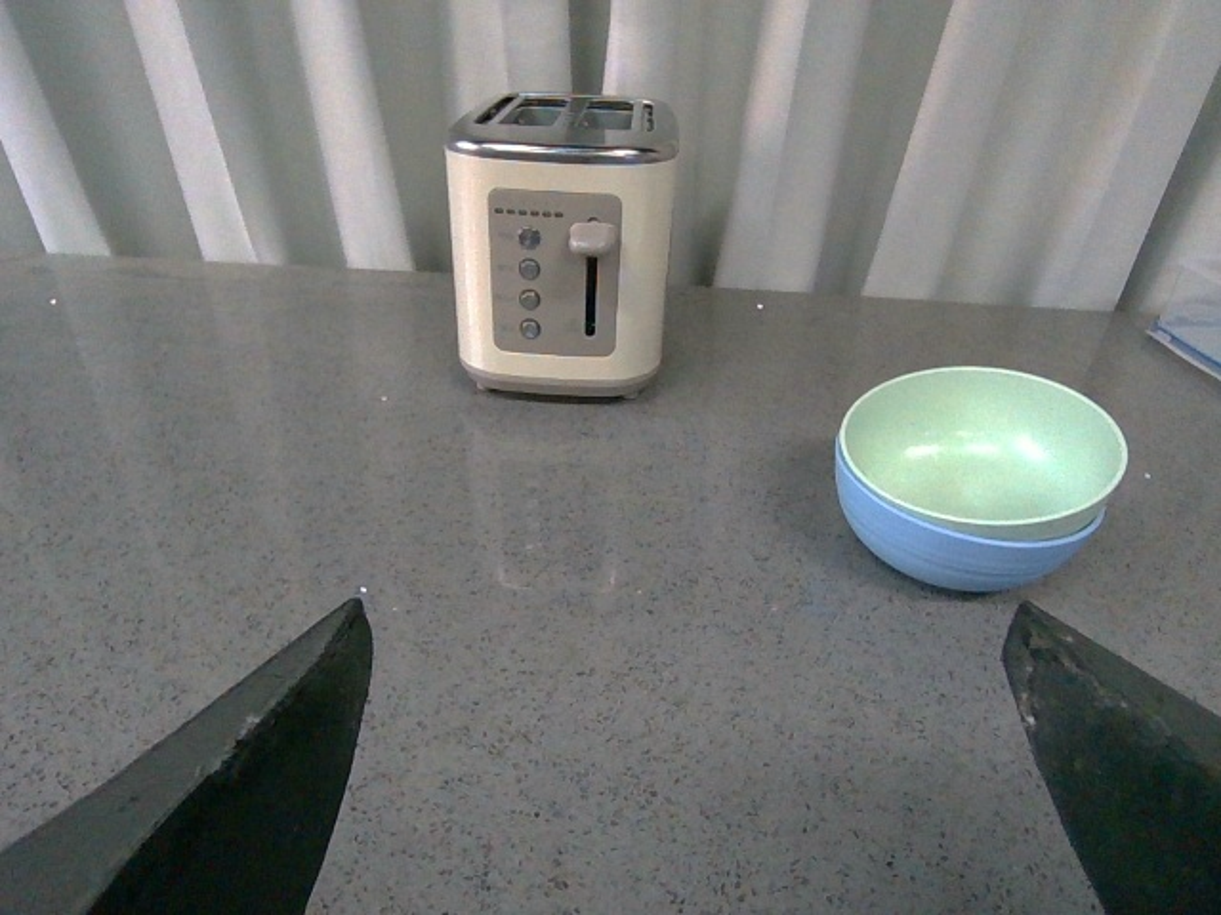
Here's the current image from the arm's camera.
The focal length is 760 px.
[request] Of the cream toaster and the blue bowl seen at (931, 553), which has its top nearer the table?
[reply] The blue bowl
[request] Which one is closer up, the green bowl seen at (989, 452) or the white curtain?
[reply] The green bowl
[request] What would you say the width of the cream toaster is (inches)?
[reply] Approx. 5.6in
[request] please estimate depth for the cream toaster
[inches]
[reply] Approx. 18.8in
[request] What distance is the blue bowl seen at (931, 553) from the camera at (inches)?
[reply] Approx. 14.5in
